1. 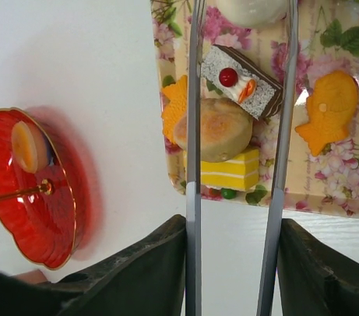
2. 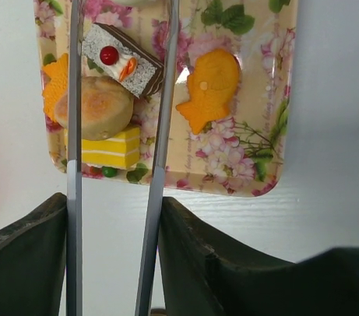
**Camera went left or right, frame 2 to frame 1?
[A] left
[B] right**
A

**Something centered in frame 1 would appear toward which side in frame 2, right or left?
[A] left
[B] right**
A

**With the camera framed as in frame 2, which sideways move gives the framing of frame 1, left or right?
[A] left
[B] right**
A

